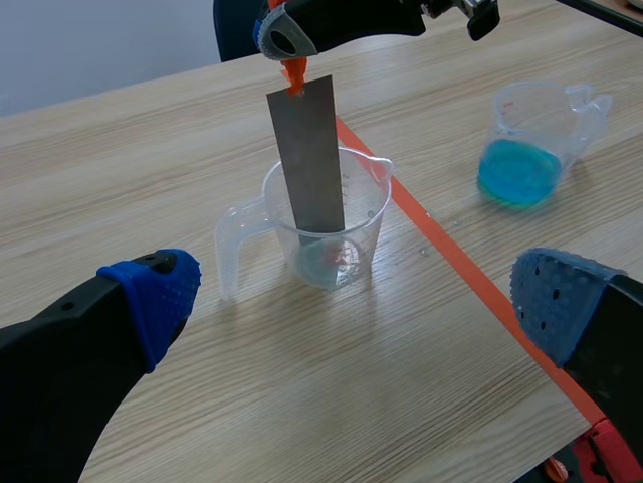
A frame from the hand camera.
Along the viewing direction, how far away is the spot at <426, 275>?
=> Its depth is about 0.348 meters.
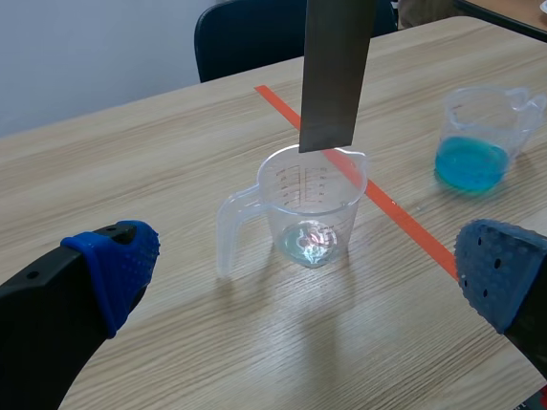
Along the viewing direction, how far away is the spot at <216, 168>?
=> Its depth is about 0.484 meters.
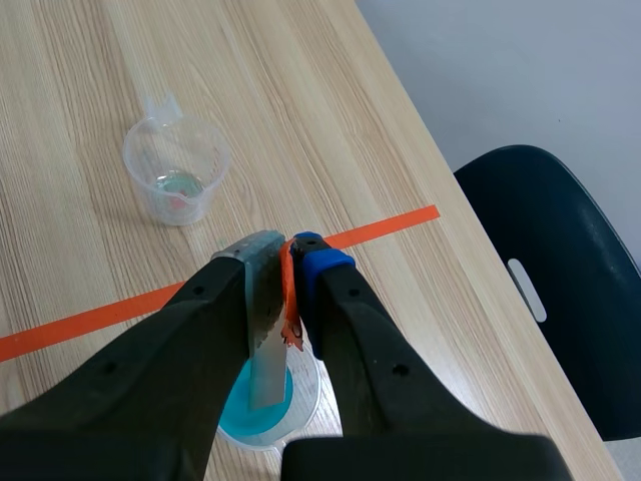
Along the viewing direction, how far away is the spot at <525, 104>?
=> Its depth is about 0.956 meters.
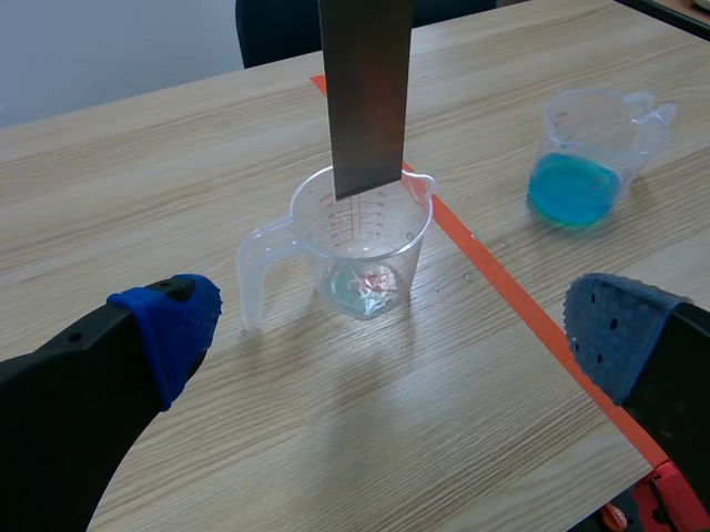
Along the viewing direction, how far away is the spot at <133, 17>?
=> Its depth is about 0.885 meters.
